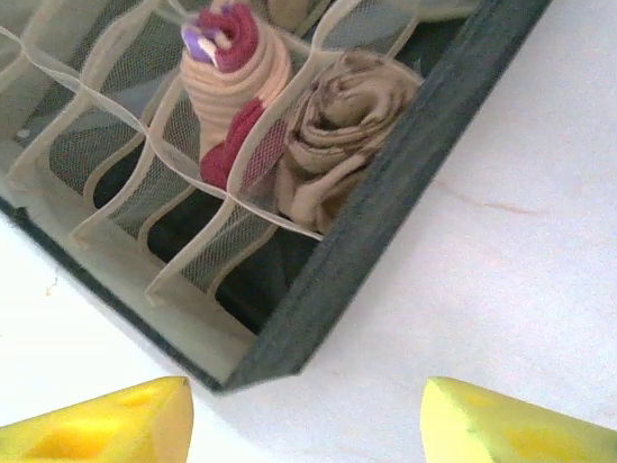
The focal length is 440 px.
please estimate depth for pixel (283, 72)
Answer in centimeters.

21.8

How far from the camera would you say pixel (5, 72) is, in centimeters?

29.3

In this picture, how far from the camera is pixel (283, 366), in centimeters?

23.0

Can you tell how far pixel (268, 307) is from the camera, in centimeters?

28.2

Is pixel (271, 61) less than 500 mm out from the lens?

Yes

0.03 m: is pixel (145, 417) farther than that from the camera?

Yes

